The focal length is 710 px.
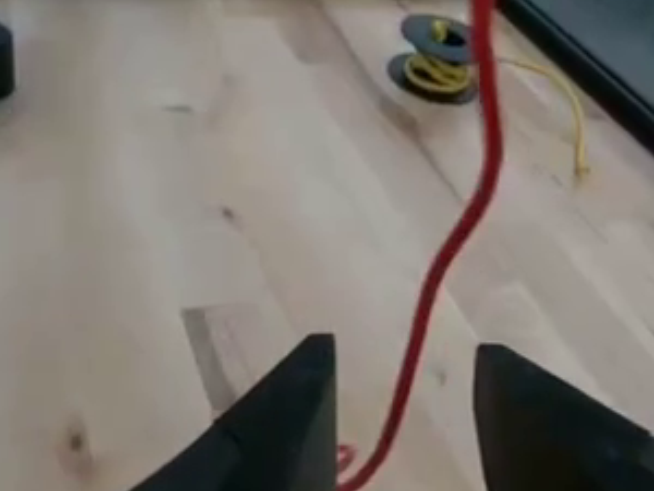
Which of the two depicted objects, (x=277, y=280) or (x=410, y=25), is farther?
(x=410, y=25)

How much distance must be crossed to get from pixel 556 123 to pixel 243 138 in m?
0.236

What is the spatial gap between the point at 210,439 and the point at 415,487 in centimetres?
21.5

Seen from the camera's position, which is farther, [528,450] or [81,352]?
[81,352]

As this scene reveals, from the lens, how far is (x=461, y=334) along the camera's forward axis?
333 mm

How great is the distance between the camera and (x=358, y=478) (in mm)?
258

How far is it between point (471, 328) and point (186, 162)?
6.90 inches

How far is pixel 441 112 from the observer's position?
19.01 inches

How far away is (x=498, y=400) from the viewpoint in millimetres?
91

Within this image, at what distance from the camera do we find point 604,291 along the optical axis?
37.8cm

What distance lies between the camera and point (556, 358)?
0.335 meters

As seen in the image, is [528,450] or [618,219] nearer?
[528,450]

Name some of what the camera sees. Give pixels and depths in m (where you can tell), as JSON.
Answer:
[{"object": "yellow-corded spool", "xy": [437, 66], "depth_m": 0.486}, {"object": "thin red string cord", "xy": [454, 245]}, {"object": "wooden counter", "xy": [77, 267], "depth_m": 0.315}]

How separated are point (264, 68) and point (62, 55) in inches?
5.00

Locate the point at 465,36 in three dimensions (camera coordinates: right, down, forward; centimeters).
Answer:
(9.9, -14.9, 50.1)

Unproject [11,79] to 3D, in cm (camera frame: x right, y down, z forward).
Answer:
(-17.3, -9.1, 39.2)

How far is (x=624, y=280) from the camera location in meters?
0.390

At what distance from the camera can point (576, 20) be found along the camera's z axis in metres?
2.755
